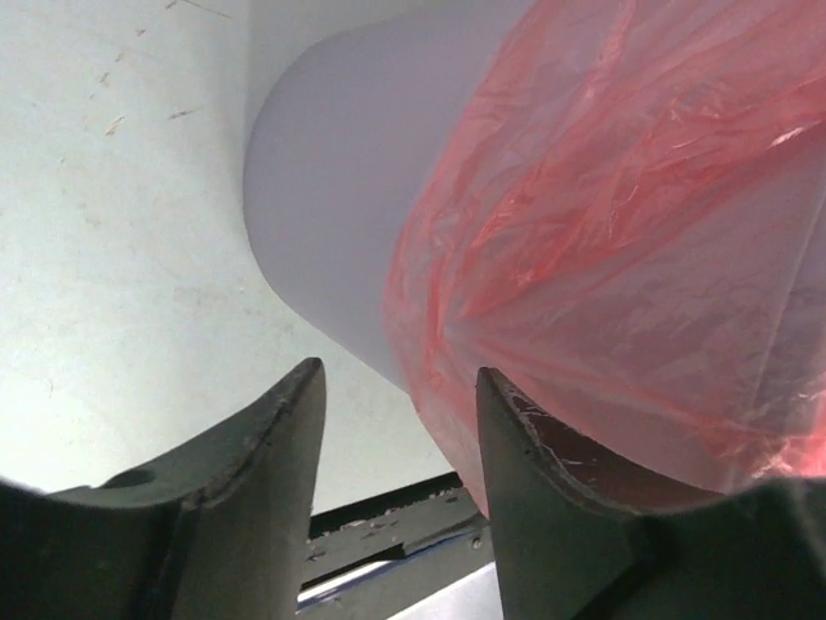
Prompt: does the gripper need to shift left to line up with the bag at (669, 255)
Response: no

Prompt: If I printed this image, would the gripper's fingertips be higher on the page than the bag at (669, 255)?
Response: no

